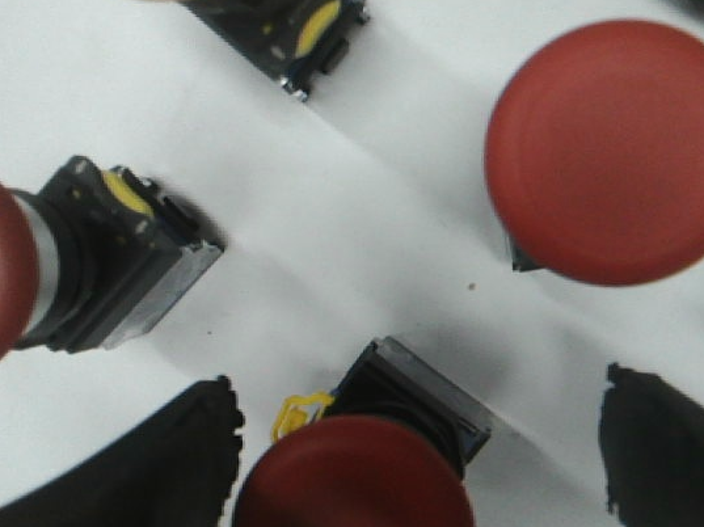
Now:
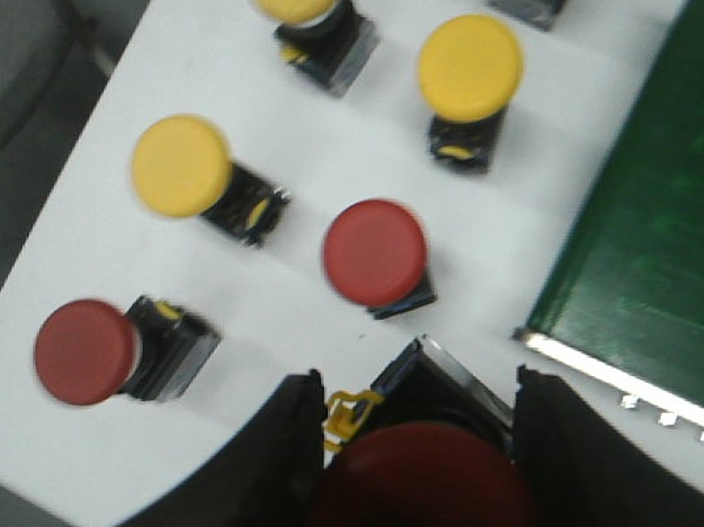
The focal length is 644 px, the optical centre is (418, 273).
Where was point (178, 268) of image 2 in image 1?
[159, 111]
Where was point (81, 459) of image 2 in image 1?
out of view
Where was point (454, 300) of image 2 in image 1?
hidden
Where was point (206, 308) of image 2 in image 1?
[203, 192]
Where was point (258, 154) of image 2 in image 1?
out of view
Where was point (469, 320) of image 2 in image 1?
[666, 290]
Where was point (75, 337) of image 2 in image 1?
out of view
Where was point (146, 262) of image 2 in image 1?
[102, 92]
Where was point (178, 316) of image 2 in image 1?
[147, 208]
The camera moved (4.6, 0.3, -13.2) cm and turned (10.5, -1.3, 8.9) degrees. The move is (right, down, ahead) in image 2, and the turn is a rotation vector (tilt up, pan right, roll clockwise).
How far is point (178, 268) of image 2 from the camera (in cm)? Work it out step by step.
In image 1: (159, 111)
Lens distortion: small
Without the rotation = (159, 111) rotated by (-10.5, 1.3, -8.9) degrees = (169, 272)
Parallax in x = 169 - 178 = -9 px, too small to triangulate
Depth: about 31.5 cm
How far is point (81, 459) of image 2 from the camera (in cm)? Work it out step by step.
In image 1: out of view, so can't triangulate
Depth: about 30.9 cm
